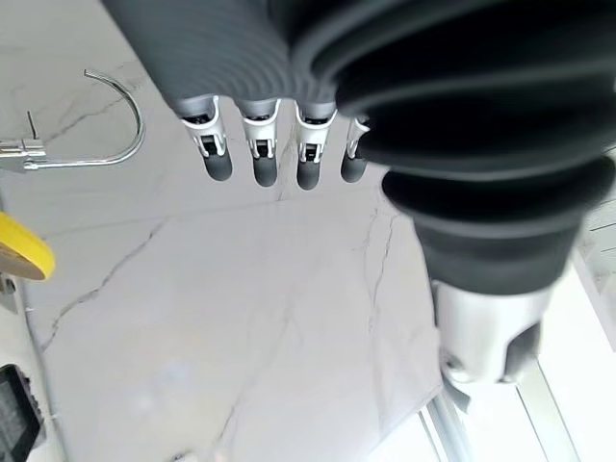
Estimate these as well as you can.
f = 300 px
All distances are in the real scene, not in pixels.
the spot at (313, 339) to the spot at (270, 219) dist = 39 centimetres
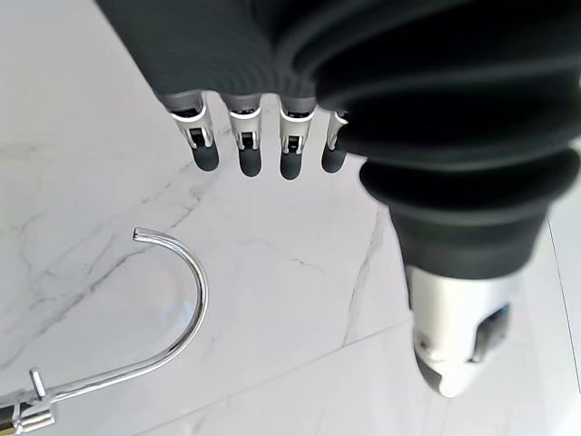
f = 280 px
the spot at (142, 347) to the spot at (285, 277) dist = 31 centimetres
